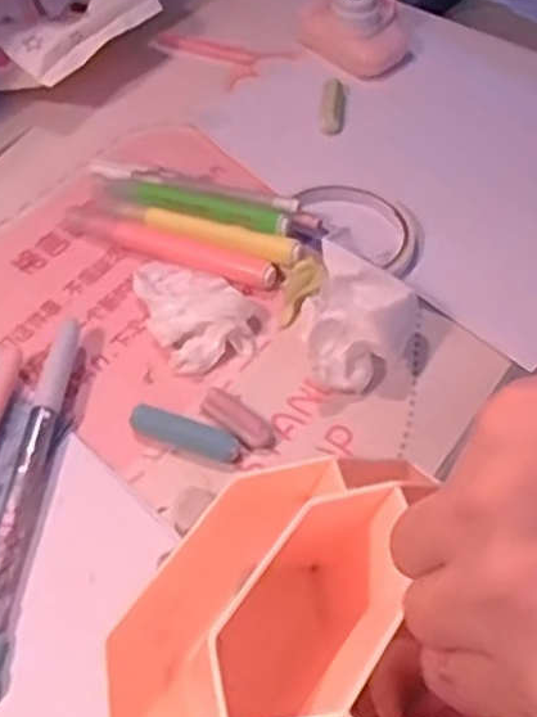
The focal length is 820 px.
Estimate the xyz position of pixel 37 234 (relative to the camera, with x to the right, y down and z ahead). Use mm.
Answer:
(-140, -75, 503)

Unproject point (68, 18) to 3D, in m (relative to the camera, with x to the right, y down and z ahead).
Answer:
(-0.139, -0.236, 0.564)

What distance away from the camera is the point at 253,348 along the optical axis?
0.448 meters

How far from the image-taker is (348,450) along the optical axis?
41.3 centimetres

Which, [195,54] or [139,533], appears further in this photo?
[195,54]

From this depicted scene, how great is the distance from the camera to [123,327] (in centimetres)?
46.0

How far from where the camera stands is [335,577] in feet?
1.124

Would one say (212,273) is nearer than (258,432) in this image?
No

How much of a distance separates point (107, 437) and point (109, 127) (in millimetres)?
255

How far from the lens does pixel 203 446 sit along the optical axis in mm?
409

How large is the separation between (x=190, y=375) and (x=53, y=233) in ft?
0.454

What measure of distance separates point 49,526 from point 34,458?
0.036 metres

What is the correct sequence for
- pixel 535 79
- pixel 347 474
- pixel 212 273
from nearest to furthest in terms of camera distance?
pixel 347 474 < pixel 212 273 < pixel 535 79

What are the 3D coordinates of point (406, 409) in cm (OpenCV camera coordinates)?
(7.1, 2.6, 42.4)

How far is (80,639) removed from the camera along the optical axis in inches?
14.37

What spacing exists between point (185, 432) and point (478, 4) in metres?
1.059

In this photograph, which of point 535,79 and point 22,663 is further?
point 535,79

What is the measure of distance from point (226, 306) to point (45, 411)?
10.5 cm

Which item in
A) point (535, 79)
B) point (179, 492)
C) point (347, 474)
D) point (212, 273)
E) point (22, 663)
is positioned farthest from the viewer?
point (535, 79)

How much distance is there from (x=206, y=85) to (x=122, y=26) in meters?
0.068

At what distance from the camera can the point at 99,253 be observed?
0.490m

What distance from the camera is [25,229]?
504mm

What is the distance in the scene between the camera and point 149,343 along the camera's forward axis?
450mm
